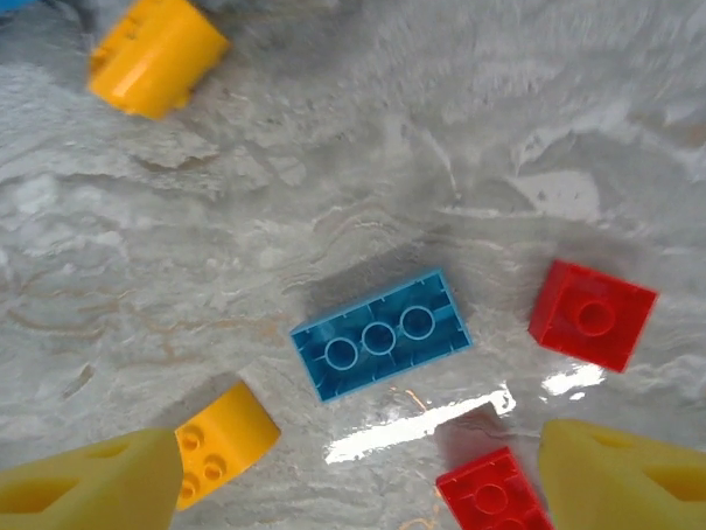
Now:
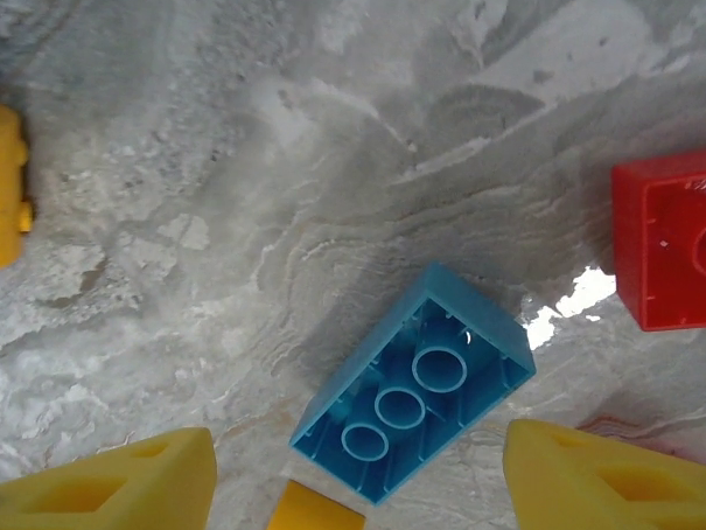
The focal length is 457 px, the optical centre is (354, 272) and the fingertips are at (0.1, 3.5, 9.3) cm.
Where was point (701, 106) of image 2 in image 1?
[606, 253]
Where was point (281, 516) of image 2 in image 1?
[219, 406]
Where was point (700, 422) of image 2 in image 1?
[533, 439]
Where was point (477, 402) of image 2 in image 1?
[427, 353]
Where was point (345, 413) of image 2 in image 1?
[326, 337]
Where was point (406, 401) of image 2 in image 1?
[385, 335]
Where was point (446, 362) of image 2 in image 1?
[424, 320]
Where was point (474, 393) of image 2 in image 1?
[425, 350]
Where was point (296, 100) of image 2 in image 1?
[409, 134]
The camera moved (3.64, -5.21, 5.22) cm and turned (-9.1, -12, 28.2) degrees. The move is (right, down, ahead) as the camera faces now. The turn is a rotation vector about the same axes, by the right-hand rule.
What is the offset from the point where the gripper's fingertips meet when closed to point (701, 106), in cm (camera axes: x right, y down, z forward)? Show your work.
In image 1: (606, 253)
Lens distortion: small
With the camera's turn undone = (606, 253) rotated by (9.1, 12, -28.2) degrees = (692, 5)
Parallax in y = 5 - 106 = -101 px
Pixels from centre = 5 - 272 = -267 px
Depth = (focal length * move down - pixels from centre * move ahead) / parallax = (457 * (-5.21) - (-267) * 5.22) / (-101) = (-2380.97 - (-1393.74)) / (-101) = -987.23 / (-101) = 9.8 cm
Right of the camera ≈ 7.6 cm
Down from the camera ≈ -3.6 cm
From the fingertips = (right, down, depth) - fingertips = (7.6, -3.6, 9.8) - (0.1, 3.5, 9.3) = (7.5, -7.1, 0.5) cm
Is that point where the fingertips would close? no
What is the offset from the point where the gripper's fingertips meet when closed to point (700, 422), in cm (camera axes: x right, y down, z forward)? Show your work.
In image 1: (533, 439)
Lens distortion: small
With the camera's turn undone = (533, 439) rotated by (9.1, 12, -28.2) degrees = (693, 242)
Parallax in y = 242 - 422 = -180 px
Pixels from centre = 242 - 272 = -30 px
Depth = (focal length * move down - pixels from centre * move ahead) / parallax = (457 * (-5.21) - (-30) * 5.22) / (-180) = (-2380.97 - (-156.6)) / (-180) = -2224.37 / (-180) = 12.4 cm
Right of the camera ≈ 9.6 cm
Down from the camera ≈ 4.1 cm
From the fingertips = (right, down, depth) - fingertips = (9.6, 4.1, 12.4) - (0.1, 3.5, 9.3) = (9.5, 0.6, 3.1) cm
Is that point where the fingertips would close? no
